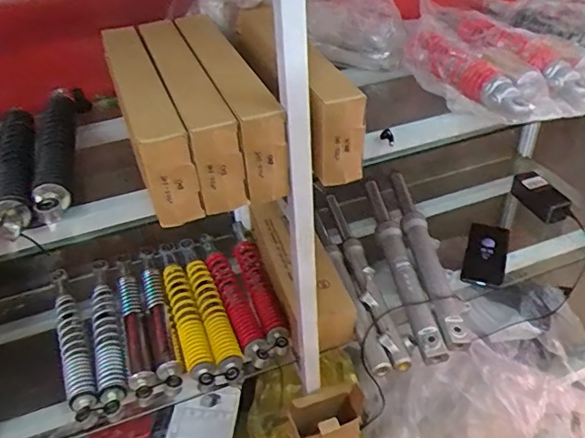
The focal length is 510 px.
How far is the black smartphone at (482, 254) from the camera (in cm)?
100.8
